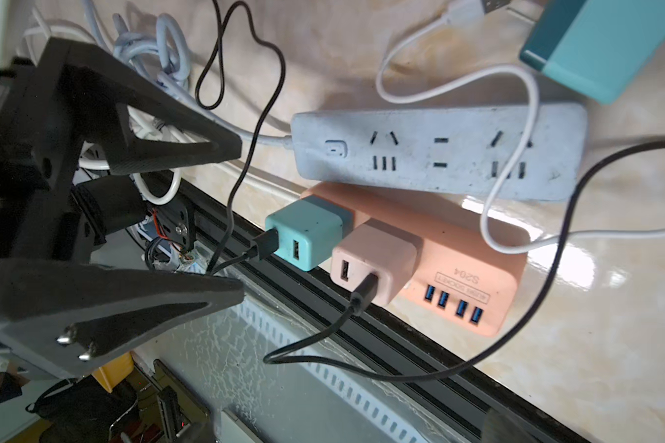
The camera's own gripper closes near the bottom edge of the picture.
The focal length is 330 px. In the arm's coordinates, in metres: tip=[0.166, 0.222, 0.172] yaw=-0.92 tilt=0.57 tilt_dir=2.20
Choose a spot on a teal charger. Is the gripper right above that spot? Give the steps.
Teal charger: pixel (615, 9)
Spot straight below the gripper: (474, 255)
Error right in the picture ≈ 0.037 m
Error up in the picture ≈ 0.111 m
Picture right, in the arm's axes = (cos(yaw), sin(yaw)) = (cos(-0.92), sin(-0.92)) = (0.606, -0.796)
Picture up, in the arm's axes = (-sin(yaw), cos(yaw)) = (0.796, 0.606)
Move = error right × picture right + error up × picture up = 0.037 × (0.606, -0.796) + 0.111 × (0.796, 0.606) = (0.111, 0.038) m
Target = tip + move = (0.166, 0.222) + (0.111, 0.038) = (0.277, 0.260) m
Distance to move = √(0.111² + 0.038²) = 0.117 m
Lined up (within 0.02 m)? 0.117 ≥ 0.02, so no
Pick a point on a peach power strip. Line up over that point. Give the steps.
Peach power strip: pixel (464, 282)
Spot straight below the gripper: (474, 255)
Error right in the picture ≈ -0.003 m
Error up in the picture ≈ -0.018 m
Picture right, in the arm's axes = (cos(yaw), sin(yaw)) = (cos(-0.92), sin(-0.92)) = (0.606, -0.796)
Picture up, in the arm's axes = (-sin(yaw), cos(yaw)) = (0.796, 0.606)
Move = error right × picture right + error up × picture up = -0.003 × (0.606, -0.796) + (-0.018) × (0.796, 0.606) = (-0.016, -0.009) m
Target = tip + move = (0.166, 0.222) + (-0.016, -0.009) = (0.150, 0.213) m
Distance to move = √((-0.016)² + (-0.009)²) = 0.018 m
Lined up before moving (within 0.02 m)? 0.018 < 0.02, so yes
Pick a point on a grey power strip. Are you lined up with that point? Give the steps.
Grey power strip: pixel (444, 151)
Spot straight below the gripper: (474, 255)
Error right in the picture ≈ -0.025 m
Error up in the picture ≈ 0.054 m
Picture right, in the arm's axes = (cos(yaw), sin(yaw)) = (cos(-0.92), sin(-0.92)) = (0.606, -0.796)
Picture up, in the arm's axes = (-sin(yaw), cos(yaw)) = (0.796, 0.606)
Move = error right × picture right + error up × picture up = -0.025 × (0.606, -0.796) + 0.054 × (0.796, 0.606) = (0.028, 0.053) m
Target = tip + move = (0.166, 0.222) + (0.028, 0.053) = (0.194, 0.275) m
Distance to move = √(0.028² + 0.053²) = 0.060 m
Lined up (within 0.02 m)? 0.060 ≥ 0.02, so no
